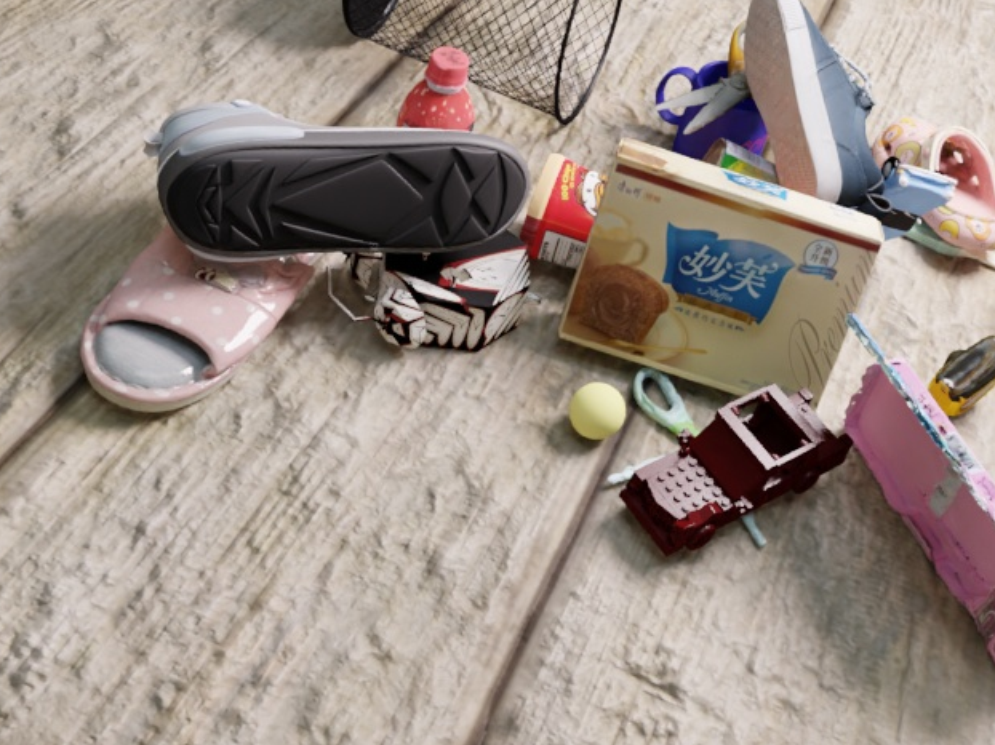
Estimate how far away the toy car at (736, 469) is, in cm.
101.6
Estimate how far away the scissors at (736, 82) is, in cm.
130.6
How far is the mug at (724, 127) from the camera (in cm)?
133.6
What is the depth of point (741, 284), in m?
1.071
